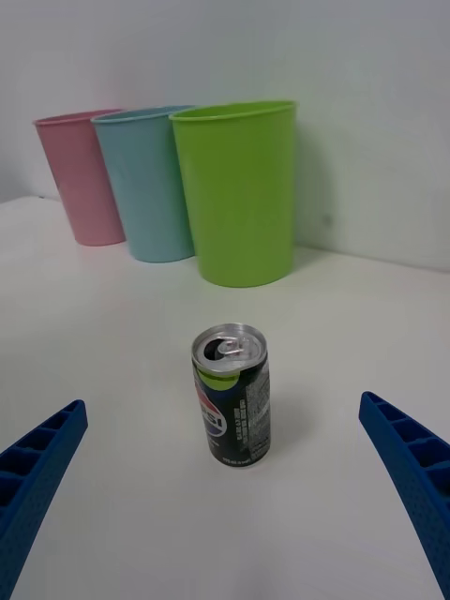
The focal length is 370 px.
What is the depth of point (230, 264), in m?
0.509
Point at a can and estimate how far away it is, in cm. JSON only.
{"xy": [233, 393], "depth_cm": 24.1}
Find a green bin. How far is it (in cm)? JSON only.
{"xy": [239, 193], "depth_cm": 45.4}
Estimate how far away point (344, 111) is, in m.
0.482
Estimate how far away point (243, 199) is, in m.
0.457
